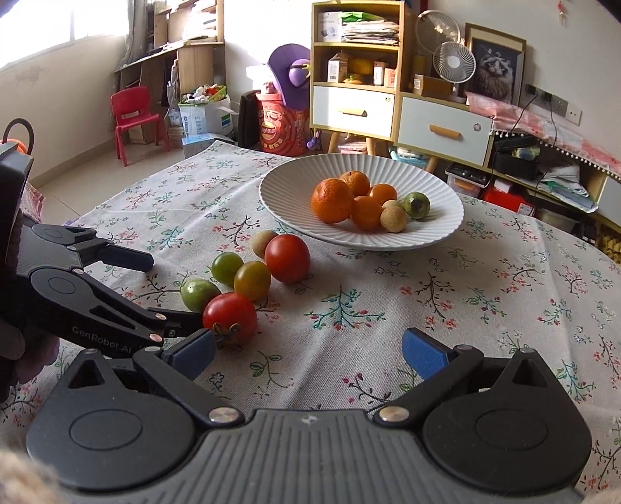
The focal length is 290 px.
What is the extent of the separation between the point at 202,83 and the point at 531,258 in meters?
1.92

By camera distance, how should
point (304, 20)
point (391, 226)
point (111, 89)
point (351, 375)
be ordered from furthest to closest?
point (111, 89), point (304, 20), point (391, 226), point (351, 375)

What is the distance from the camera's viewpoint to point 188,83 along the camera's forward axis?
55.00 inches

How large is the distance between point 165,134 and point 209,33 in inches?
29.35

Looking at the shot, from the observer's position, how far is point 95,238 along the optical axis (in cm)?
19.7

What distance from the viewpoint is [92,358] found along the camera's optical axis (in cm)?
6.6

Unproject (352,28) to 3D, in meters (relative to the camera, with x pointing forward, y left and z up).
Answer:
(0.827, -0.172, 0.903)

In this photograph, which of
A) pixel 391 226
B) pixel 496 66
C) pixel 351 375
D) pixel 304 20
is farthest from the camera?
pixel 304 20

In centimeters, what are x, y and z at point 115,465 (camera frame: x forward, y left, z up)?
(3.2, 3.3, -3.4)

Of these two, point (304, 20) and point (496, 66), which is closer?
point (496, 66)

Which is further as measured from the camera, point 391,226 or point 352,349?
point 391,226

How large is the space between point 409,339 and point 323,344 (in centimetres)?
7.3

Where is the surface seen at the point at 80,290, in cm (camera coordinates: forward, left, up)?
(12.2, 12.5, -1.5)

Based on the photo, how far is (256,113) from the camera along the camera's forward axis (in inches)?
51.03

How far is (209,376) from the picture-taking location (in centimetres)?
16.6

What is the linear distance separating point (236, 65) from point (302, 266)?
1.78 metres

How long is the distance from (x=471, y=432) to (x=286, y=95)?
4.532ft

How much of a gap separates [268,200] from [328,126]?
104.4 cm

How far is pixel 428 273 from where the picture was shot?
0.772ft

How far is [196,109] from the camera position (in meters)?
1.34

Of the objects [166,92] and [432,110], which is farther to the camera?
[166,92]

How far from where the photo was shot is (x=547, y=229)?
0.979ft

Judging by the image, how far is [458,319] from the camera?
0.20 m
